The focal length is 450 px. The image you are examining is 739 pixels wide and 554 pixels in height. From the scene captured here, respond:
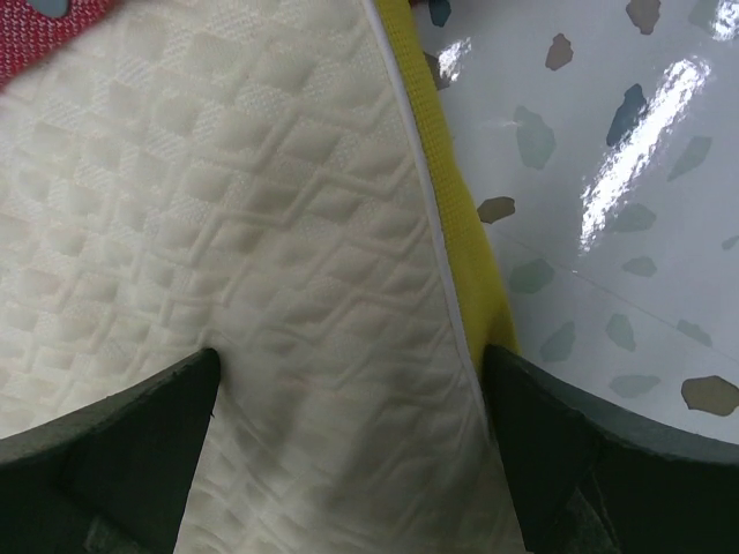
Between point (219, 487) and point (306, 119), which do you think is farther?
point (219, 487)

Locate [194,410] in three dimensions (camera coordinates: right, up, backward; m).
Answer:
(-0.052, -0.037, -0.127)

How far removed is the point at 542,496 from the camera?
0.329ft

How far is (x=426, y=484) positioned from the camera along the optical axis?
0.448 ft

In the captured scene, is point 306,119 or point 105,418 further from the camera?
point 306,119

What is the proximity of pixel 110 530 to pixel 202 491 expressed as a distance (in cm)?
7.1

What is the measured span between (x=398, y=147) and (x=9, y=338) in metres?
0.150

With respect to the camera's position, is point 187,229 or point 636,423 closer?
point 636,423

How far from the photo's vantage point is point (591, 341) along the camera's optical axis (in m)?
0.159

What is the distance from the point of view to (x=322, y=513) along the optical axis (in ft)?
0.468

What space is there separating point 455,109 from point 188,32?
8.3 centimetres

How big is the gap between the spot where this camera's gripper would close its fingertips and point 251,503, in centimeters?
6.0

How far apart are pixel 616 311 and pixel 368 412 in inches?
3.62

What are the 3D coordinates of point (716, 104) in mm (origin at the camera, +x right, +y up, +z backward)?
(101, 53, -133)

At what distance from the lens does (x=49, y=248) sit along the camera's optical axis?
0.147m

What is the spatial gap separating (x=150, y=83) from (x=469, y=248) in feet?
0.338

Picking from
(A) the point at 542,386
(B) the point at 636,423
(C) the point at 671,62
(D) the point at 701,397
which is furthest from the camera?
(D) the point at 701,397

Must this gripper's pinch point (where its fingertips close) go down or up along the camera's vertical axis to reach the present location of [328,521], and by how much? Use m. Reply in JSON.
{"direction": "down", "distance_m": 0.053}

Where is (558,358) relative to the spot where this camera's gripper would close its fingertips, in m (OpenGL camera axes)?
(0.074, -0.004, -0.015)

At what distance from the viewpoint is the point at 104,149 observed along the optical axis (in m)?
0.136

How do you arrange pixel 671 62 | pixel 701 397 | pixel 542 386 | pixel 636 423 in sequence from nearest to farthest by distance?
pixel 636 423 → pixel 542 386 → pixel 671 62 → pixel 701 397

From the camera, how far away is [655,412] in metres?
0.160

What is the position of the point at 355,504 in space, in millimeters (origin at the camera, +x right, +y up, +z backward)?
(-7, -70, -140)

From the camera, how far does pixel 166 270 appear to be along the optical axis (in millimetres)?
138

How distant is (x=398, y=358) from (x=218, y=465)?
0.242 feet

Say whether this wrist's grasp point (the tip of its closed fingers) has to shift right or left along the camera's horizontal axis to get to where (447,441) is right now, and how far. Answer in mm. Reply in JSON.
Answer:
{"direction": "right", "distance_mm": 29}

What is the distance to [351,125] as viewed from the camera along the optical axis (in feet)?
0.388
